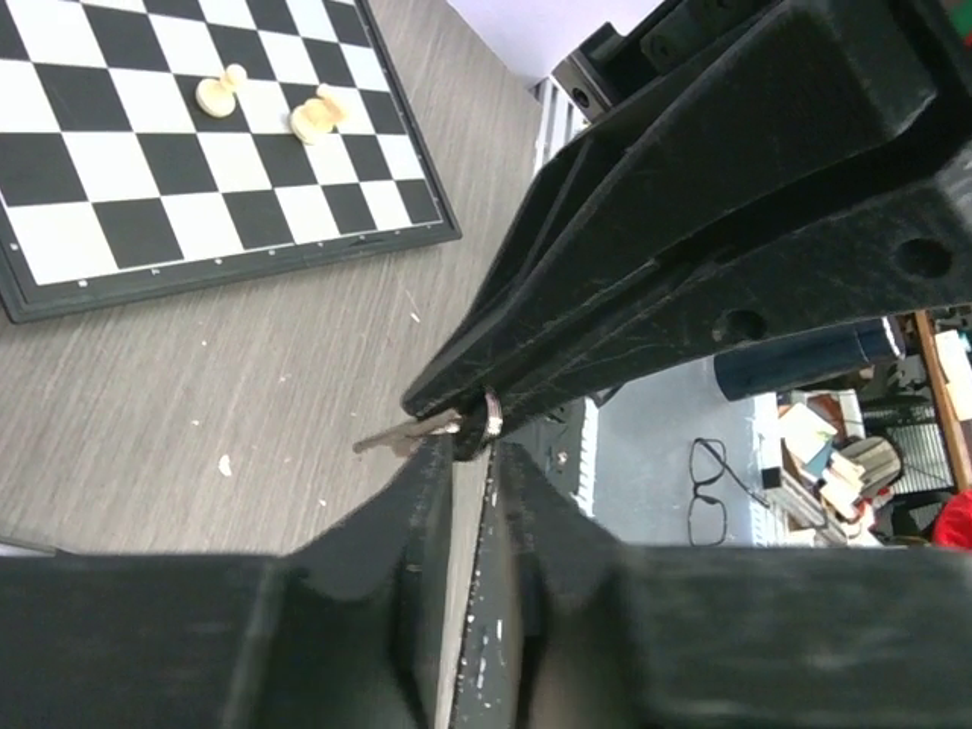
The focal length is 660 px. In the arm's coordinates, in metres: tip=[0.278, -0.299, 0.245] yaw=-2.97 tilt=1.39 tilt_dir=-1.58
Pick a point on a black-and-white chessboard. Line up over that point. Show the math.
Black-and-white chessboard: pixel (135, 198)
Going straight down, the gripper lands at: (468, 446)
Gap right in the picture ≈ -0.040 m
Gap up in the picture ≈ 0.170 m
Picture right, in the arm's axes = (cos(yaw), sin(yaw)) = (cos(-2.97), sin(-2.97)) = (-0.985, -0.171)
Picture up, in the arm's axes = (-sin(yaw), cos(yaw)) = (0.171, -0.985)
Move = gap right × picture right + gap up × picture up = -0.040 × (-0.985, -0.171) + 0.170 × (0.171, -0.985) = (0.068, -0.161) m
Target = tip + move = (0.278, -0.299) + (0.068, -0.161) = (0.346, -0.460) m
Distance to move = √(0.068² + (-0.161)²) = 0.175 m
Lined up to begin with (within 0.02 m)? 0.175 ≥ 0.02, so no
